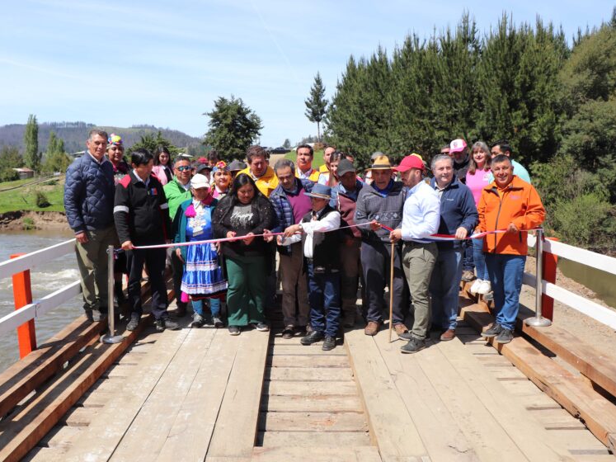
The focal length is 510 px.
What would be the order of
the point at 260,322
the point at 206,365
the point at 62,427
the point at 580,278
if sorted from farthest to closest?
the point at 580,278
the point at 260,322
the point at 206,365
the point at 62,427

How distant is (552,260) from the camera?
17.6 feet

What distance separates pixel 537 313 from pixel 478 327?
674mm

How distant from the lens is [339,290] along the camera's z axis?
16.9ft

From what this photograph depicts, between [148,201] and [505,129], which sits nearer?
[148,201]

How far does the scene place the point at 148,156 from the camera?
5132 mm

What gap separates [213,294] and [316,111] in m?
70.7

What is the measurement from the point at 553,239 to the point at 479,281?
0.95 metres

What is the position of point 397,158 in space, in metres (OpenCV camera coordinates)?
(5.01, -4.03, 28.58)

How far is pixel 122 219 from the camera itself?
506cm

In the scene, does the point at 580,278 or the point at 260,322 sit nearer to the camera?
the point at 260,322

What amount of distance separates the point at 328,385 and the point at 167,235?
2.51 metres

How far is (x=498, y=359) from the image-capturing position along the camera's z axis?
192 inches

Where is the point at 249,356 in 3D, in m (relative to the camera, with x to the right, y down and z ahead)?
(-0.54, 1.15, 4.67)

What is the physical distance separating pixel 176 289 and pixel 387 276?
2451mm

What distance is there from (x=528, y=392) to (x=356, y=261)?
206 cm

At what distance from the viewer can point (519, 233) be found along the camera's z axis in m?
4.81

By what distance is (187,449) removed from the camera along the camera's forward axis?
316cm

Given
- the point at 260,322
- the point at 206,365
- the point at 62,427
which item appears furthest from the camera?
the point at 260,322

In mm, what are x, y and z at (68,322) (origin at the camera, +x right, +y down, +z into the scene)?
(-6876, 2610, 14472)

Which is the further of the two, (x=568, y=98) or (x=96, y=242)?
(x=568, y=98)

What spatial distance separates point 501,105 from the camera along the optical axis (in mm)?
21514

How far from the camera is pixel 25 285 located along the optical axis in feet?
14.6
